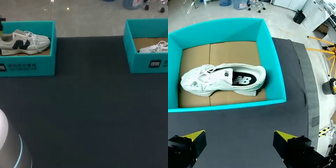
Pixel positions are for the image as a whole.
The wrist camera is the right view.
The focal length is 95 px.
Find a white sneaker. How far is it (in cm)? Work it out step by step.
Location: (222, 81)
Endpoints: (222, 63), (223, 90)
Size in pixels = sqrt((223 - 222)^2 + (90 - 63)^2) = 27 px
Actual size: about 7.7 cm
Distance = focal length * actual size / size in pixels = 95 * 7.7 / 27 = 27.1 cm
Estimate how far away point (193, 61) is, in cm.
35.4
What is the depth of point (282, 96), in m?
0.22
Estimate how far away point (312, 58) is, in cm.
124.8
